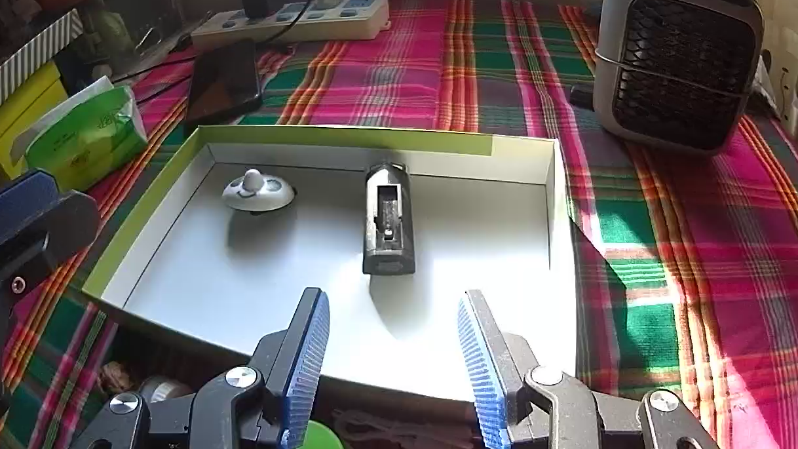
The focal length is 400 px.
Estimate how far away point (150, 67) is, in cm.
46.8
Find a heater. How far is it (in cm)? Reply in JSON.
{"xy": [677, 53], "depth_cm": 19.4}
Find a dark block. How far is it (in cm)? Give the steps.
Pixel: (388, 220)
Endpoints: (365, 219), (411, 219)
Span in the image = 411 − 365 = 46 px
Actual span ≈ 2.4 cm
Distance from the camera = focal length × actual span / span in the image = 400 × 2.4 / 46 = 20.9 cm
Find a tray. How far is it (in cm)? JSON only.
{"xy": [562, 217], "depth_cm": 18.2}
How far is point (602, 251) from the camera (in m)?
0.201
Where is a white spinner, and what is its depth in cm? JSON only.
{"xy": [257, 191], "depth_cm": 23.5}
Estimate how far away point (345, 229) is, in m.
0.231
